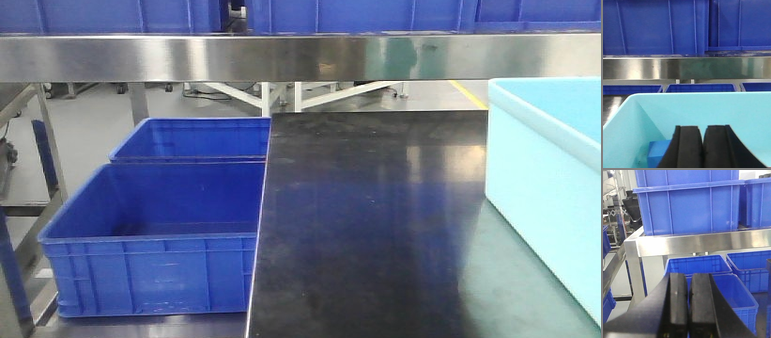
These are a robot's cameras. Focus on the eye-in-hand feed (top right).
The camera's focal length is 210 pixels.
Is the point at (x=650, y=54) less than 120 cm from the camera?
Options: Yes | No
Yes
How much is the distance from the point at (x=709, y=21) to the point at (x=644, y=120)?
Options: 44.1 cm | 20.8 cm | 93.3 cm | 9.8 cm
44.1 cm
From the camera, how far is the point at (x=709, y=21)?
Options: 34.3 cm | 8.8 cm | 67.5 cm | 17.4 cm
67.5 cm
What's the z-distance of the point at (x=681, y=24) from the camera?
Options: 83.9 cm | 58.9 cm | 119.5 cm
58.9 cm
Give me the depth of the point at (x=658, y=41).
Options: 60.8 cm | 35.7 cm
60.8 cm
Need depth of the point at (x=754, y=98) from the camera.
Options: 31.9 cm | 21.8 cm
31.9 cm
